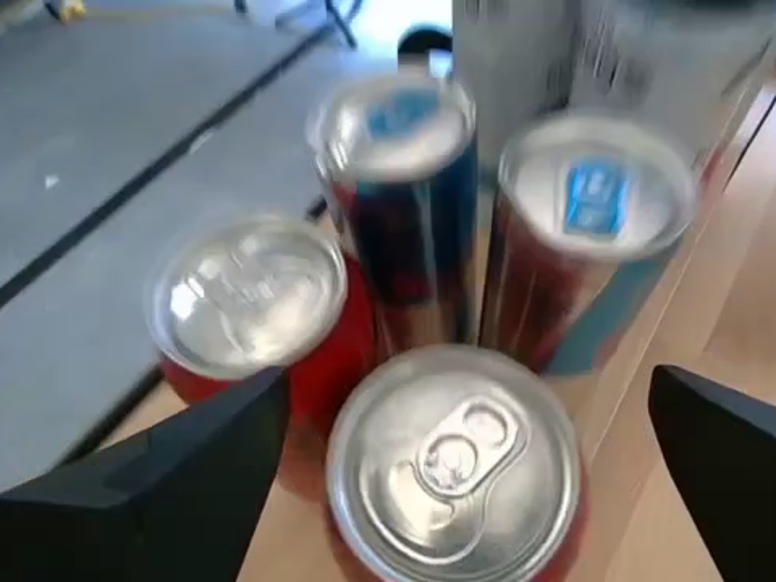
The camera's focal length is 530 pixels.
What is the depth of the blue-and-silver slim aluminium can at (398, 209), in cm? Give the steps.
True size: about 4.5 cm
Endpoints: (342, 218), (476, 198)
Size in pixels = sqrt((476 - 342)^2 + (218 - 198)^2) = 135 px
Depth = focal length * true size / size in pixels = 530 * 4.5 / 135 = 17.7 cm
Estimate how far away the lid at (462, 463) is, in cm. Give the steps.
True size: about 5.5 cm
Endpoints: (328, 463), (579, 463)
Size in pixels = 579 - 328 = 251 px
Depth = focal length * true size / size in pixels = 530 * 5.5 / 251 = 11.6 cm
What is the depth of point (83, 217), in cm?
157.1
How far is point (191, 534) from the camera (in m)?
0.07
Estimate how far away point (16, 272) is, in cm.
146.5
